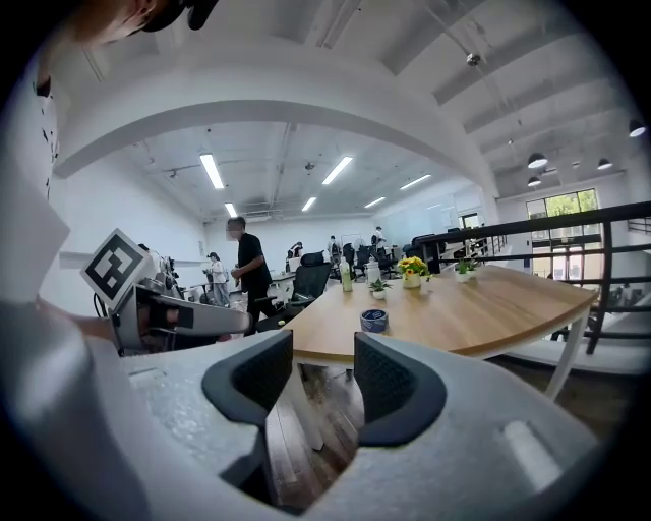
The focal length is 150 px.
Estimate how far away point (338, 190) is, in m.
5.347
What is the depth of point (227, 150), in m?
2.389
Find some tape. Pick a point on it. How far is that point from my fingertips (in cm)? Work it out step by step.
Where the fingertips would meet: pixel (316, 331), depth ≈ 10.7 cm
Tape: pixel (375, 321), depth ≈ 42.7 cm
Ahead = object depth - fingertip depth = 42.7 - 10.7 = 32.0 cm
Right of the fingertips ≈ 15.5 cm
Down from the fingertips ≈ 13.2 cm
Distance = sqrt(ahead^2 + right^2 + down^2) = sqrt(32.0^2 + 15.5^2 + 13.2^2) = 37.9 cm
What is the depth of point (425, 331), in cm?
37.0
